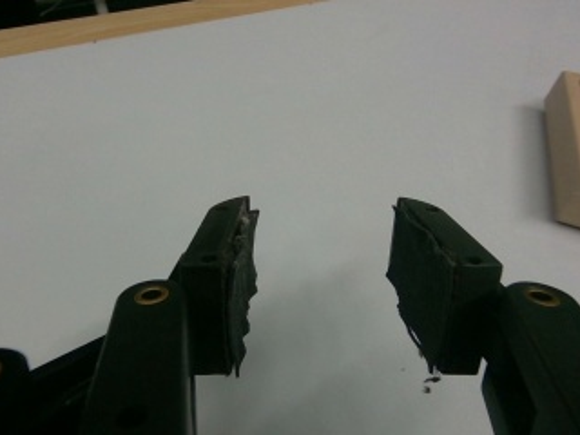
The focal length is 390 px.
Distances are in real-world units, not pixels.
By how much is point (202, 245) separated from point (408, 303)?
0.166 feet

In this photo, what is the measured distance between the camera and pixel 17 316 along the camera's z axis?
0.155 m

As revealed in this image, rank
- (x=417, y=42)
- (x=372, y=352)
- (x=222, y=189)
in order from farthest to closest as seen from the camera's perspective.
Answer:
(x=417, y=42)
(x=222, y=189)
(x=372, y=352)

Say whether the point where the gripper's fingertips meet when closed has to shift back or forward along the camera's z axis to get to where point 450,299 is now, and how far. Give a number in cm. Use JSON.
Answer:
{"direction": "back", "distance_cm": 3.8}

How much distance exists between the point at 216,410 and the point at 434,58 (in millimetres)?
301

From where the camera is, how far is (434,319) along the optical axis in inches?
3.21

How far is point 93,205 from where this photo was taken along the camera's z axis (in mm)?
194

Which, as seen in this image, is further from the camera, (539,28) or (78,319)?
(539,28)

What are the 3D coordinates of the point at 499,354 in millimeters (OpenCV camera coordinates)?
(39, 25, 72)

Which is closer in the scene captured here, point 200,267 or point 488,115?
point 200,267

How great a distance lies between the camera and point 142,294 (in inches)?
2.82

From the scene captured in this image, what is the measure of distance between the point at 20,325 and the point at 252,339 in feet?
0.299

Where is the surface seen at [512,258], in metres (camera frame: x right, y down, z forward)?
(0.108, 0.020, 0.191)

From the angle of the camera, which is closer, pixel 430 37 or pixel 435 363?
pixel 435 363

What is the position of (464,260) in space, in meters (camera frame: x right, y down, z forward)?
(0.033, 0.008, 0.075)

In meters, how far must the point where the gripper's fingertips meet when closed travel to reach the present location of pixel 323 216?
0.087

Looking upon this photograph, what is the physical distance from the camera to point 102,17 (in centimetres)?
37.2

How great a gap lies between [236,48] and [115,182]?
161 millimetres

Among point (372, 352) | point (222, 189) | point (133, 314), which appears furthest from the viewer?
point (222, 189)

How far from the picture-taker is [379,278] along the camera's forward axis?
17.8 centimetres

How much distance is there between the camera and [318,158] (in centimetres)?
22.8

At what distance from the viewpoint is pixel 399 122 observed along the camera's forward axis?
0.846ft

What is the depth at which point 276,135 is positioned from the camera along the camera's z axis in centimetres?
24.1

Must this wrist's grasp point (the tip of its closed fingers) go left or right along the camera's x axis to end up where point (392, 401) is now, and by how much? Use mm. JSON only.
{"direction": "right", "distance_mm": 29}

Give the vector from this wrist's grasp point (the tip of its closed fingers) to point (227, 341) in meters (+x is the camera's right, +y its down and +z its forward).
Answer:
(-0.021, 0.017, -0.035)

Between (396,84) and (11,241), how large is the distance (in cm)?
25.7

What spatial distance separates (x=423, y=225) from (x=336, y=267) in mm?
94
